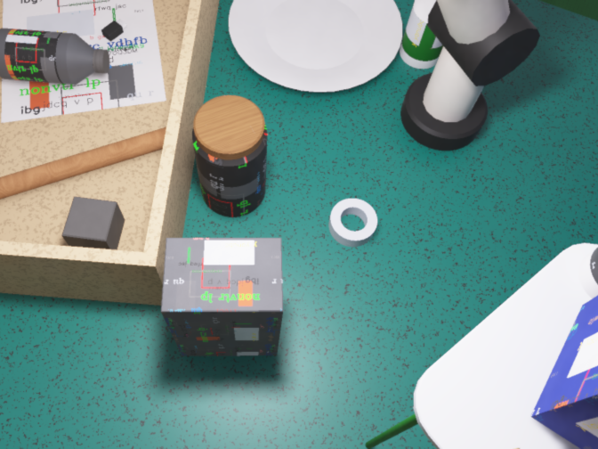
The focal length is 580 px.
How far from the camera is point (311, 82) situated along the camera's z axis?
0.775 metres

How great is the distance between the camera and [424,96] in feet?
2.432

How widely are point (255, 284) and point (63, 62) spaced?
41.9 centimetres

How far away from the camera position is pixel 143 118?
2.450 feet

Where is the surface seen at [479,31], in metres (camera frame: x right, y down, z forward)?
(0.176, -0.188, 0.580)

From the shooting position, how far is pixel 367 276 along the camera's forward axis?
2.218 feet

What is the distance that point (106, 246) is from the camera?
631 millimetres

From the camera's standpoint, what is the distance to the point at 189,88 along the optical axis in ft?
2.125

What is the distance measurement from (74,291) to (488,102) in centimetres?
57.7

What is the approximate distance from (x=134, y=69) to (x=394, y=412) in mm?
544

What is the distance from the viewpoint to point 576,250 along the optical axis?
0.416 meters

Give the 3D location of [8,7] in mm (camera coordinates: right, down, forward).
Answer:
(-413, -308, 814)

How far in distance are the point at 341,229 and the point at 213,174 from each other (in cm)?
16.6

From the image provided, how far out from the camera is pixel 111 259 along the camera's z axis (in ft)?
1.760
